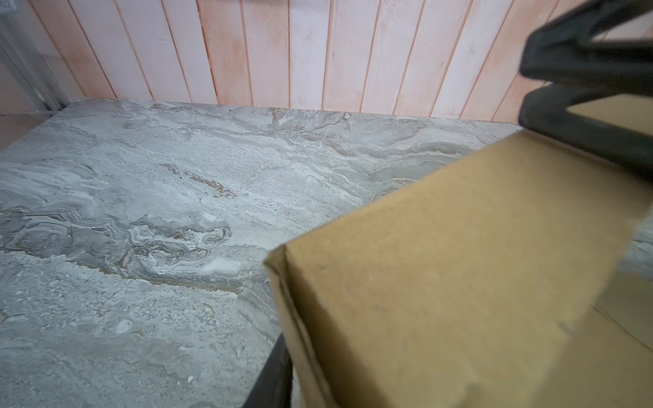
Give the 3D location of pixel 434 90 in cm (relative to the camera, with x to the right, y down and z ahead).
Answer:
(22.2, -21.7, 44.2)

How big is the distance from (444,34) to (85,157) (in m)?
0.572

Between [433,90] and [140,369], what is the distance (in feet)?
1.809

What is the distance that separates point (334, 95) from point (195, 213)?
327mm

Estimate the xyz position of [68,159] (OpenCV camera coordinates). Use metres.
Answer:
(-0.335, -0.064, 0.305)

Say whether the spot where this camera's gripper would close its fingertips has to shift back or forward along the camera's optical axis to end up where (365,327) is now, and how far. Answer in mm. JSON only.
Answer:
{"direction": "back", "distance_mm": 28}

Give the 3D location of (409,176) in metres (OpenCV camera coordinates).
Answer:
(0.131, -0.046, 0.335)

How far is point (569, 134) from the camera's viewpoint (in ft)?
0.300

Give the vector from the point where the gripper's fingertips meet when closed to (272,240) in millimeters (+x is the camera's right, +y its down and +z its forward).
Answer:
(-49, -20, 150)

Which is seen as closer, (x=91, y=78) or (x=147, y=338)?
(x=147, y=338)

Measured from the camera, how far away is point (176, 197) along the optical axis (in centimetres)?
27.4

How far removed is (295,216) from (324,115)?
24.8 cm

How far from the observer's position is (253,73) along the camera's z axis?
0.413 m

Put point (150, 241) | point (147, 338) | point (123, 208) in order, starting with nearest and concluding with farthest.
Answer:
point (147, 338)
point (150, 241)
point (123, 208)

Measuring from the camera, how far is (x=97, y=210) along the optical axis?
254 millimetres

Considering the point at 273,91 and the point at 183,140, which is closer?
the point at 183,140

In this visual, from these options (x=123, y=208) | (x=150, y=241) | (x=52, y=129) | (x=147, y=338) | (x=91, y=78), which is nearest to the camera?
(x=147, y=338)

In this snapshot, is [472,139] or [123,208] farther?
[472,139]

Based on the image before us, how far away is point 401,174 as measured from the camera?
1.104 ft

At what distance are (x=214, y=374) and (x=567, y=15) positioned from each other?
0.247 m

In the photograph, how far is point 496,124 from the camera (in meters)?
0.471

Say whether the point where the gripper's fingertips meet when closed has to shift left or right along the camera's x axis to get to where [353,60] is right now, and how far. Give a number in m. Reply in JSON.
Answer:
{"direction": "right", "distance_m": 0.061}

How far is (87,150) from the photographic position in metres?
0.321

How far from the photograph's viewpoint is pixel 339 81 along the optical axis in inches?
16.77

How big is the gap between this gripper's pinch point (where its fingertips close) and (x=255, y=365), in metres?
0.107

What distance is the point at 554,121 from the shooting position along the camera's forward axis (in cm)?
9.5

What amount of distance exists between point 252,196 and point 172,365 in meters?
0.172
